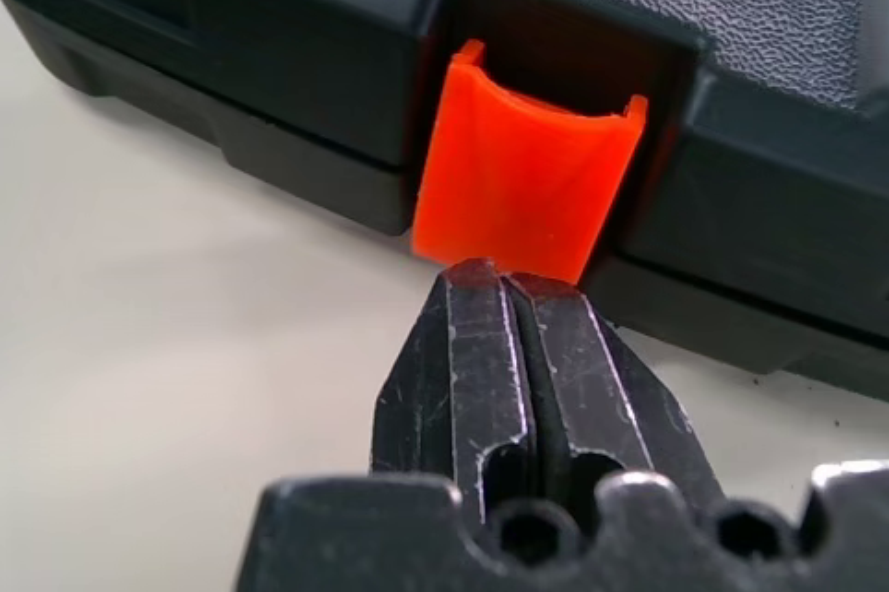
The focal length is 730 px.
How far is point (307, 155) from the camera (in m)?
0.135
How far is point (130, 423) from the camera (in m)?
0.127
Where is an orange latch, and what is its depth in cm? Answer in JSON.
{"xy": [521, 183], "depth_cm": 10.6}
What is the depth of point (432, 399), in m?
0.068
